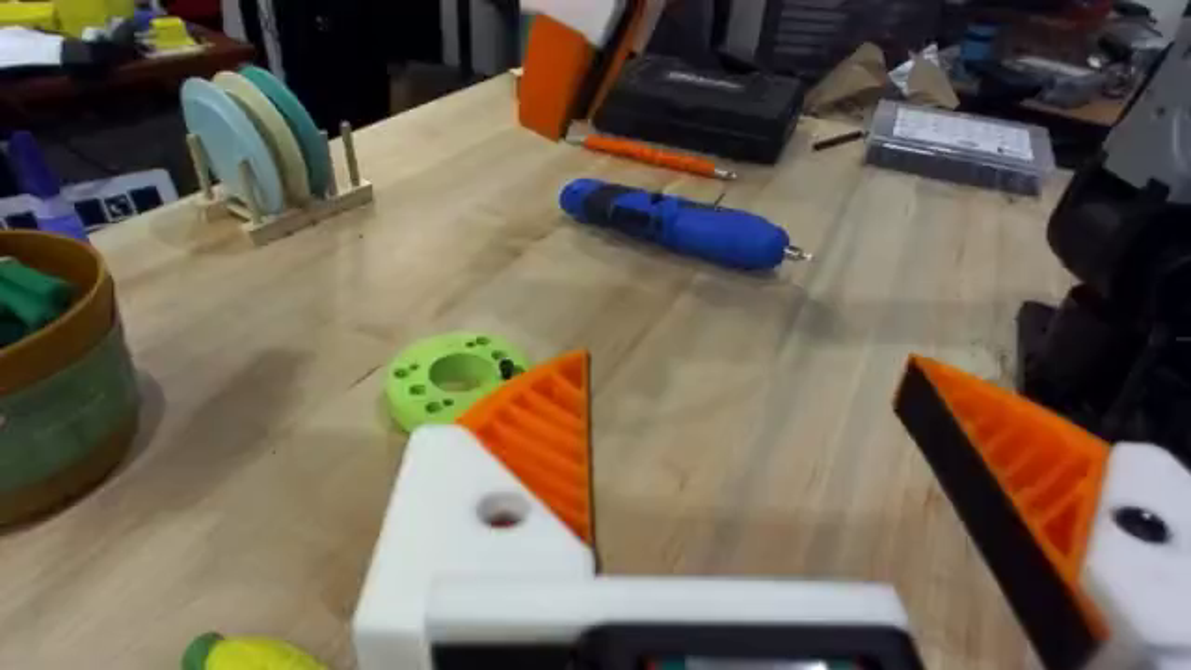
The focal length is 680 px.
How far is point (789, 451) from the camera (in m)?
0.41
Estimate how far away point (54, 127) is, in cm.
130.2
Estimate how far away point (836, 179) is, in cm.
75.1
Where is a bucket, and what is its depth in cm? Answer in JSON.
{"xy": [67, 375], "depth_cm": 31.4}
